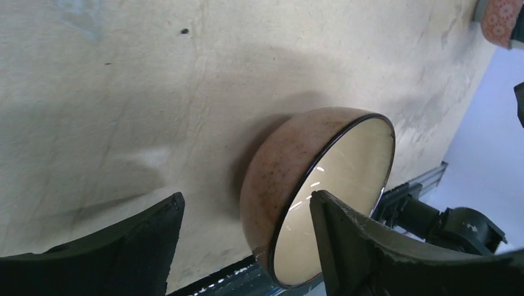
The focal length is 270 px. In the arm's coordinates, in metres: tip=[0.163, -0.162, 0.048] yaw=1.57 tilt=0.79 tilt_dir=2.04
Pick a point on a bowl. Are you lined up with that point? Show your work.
Bowl: pixel (308, 151)
Going straight down, the gripper lands at: (252, 195)
Error right in the image ≈ 0.022 m
Error up in the image ≈ 0.028 m
Image right, in the arm's axes = (cos(yaw), sin(yaw)) = (cos(1.57), sin(1.57)) = (0.001, 1.000)
Image up, in the arm's axes = (-sin(yaw), cos(yaw)) = (-1.000, 0.001)
Move = error right · image right + error up · image up = 0.022 · (0.001, 1.000) + 0.028 · (-1.000, 0.001) = (-0.028, 0.022) m
New position = tip + move = (0.163, -0.162) + (-0.028, 0.022) = (0.135, -0.140) m
Length of the move = √((-0.028)² + 0.022²) = 0.036 m
Lined up (within 0.02 m)? 0.036 ≥ 0.02, so no
